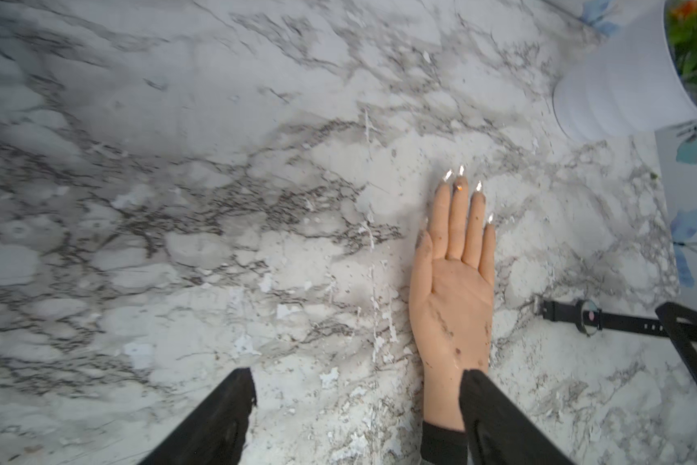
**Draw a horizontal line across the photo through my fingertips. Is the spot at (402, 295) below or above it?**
The spot at (402, 295) appears above the fingertips in the photo.

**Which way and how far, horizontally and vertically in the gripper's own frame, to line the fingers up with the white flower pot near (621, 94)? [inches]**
It's 11.9 in to the right and 2.8 in up in the gripper's frame.

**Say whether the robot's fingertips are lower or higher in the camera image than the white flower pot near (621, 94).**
In the camera image, the robot's fingertips appear lower than the white flower pot near (621, 94).

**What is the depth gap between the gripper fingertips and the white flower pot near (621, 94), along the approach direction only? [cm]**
Something like 27.5 cm.

